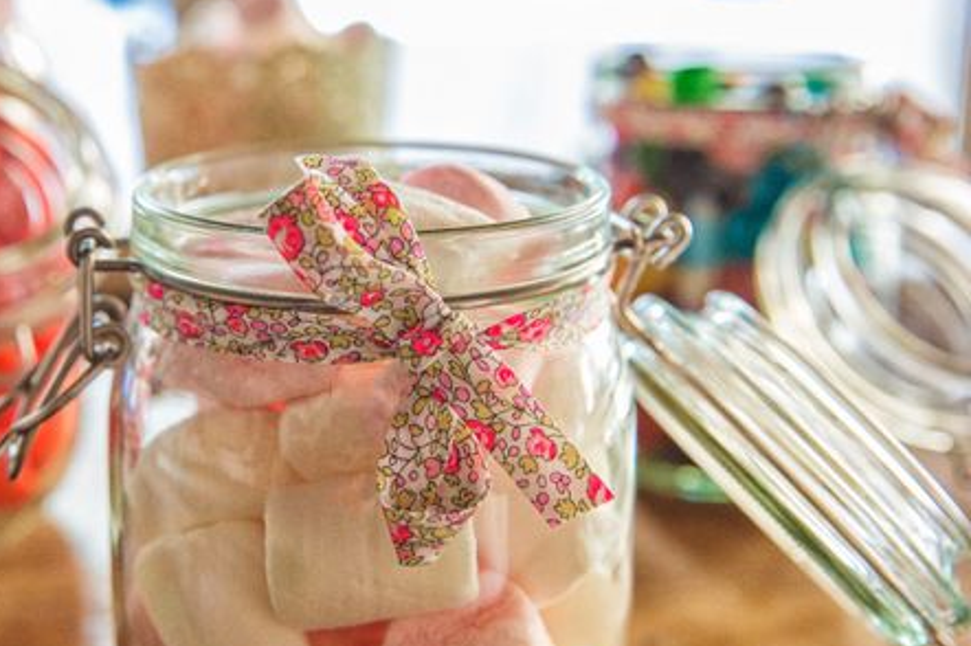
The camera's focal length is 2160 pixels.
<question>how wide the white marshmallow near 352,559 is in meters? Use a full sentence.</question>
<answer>From the image, the width of the white marshmallow near 352,559 is estimated at 0.029 metres.</answer>
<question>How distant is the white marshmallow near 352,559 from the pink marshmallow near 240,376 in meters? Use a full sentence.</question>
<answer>The segment joining the pink marshmallow near 240,376 and the white marshmallow near 352,559 has a length of 0.043 metres.</answer>
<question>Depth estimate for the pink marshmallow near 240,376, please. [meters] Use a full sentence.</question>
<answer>The camera sees the pink marshmallow near 240,376 at a depth of 0.430 metres.</answer>
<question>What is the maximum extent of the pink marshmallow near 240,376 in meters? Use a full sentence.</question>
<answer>The overall length of the pink marshmallow near 240,376 works out to 0.034 metres.</answer>
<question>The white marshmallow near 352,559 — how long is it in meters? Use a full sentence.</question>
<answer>The estimate for the length of the white marshmallow near 352,559 is 0.042 metres.</answer>
